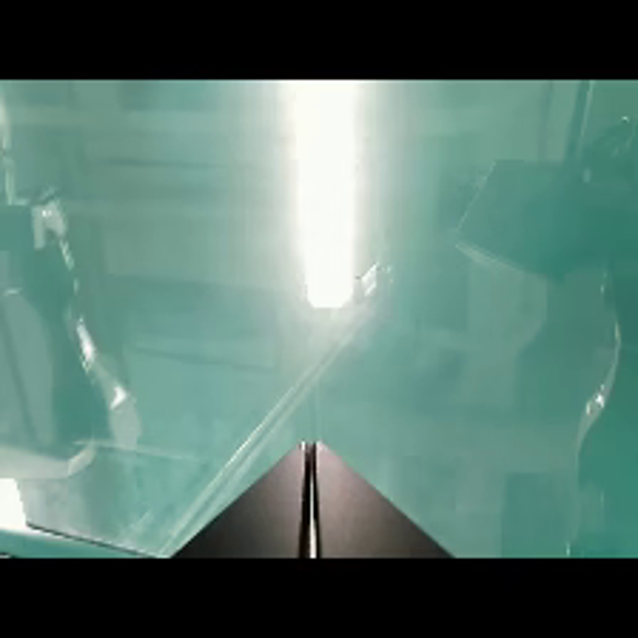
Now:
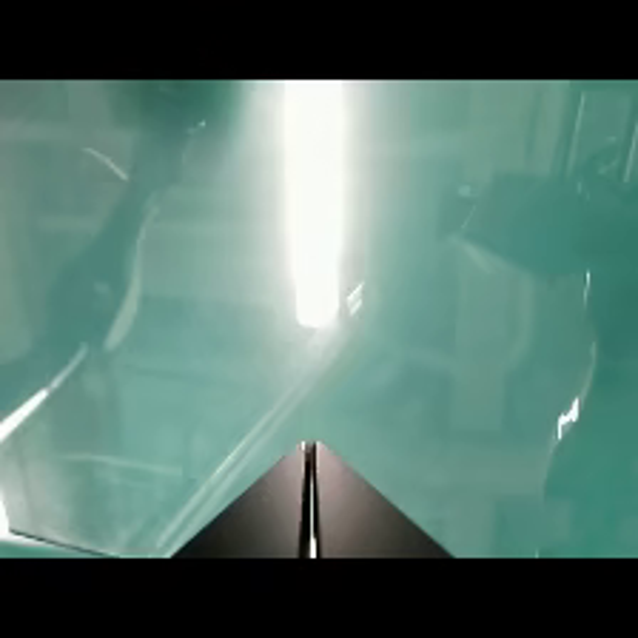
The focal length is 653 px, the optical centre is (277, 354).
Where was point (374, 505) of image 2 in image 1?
on the gripper
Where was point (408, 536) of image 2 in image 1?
on the gripper
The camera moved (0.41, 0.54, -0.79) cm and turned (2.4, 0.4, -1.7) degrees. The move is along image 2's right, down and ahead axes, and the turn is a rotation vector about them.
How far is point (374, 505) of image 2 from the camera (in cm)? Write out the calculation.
In image 1: it moves with the camera, so can't triangulate
Depth by eye ≈ 15.0 cm
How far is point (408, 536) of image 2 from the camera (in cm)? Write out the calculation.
In image 1: it moves with the camera, so can't triangulate
Depth by eye ≈ 13.4 cm
